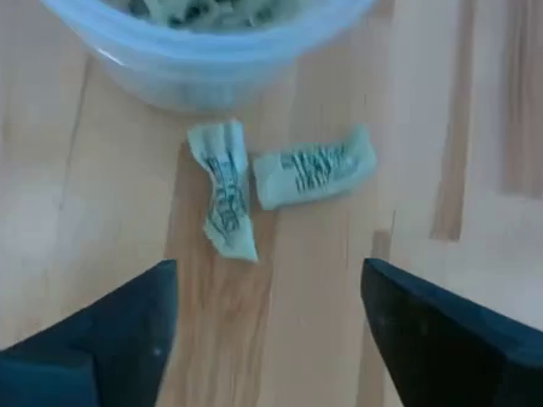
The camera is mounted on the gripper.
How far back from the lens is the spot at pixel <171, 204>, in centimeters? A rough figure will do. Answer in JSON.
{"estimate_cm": 16}

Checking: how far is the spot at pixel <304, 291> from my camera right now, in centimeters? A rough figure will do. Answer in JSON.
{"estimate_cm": 17}

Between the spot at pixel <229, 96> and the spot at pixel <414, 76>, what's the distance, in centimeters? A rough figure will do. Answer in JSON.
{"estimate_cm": 9}

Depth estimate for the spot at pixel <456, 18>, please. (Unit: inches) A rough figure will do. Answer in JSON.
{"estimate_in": 8}

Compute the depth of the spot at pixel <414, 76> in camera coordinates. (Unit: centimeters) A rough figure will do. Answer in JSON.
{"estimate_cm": 19}

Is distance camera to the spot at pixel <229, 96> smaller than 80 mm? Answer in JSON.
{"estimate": false}

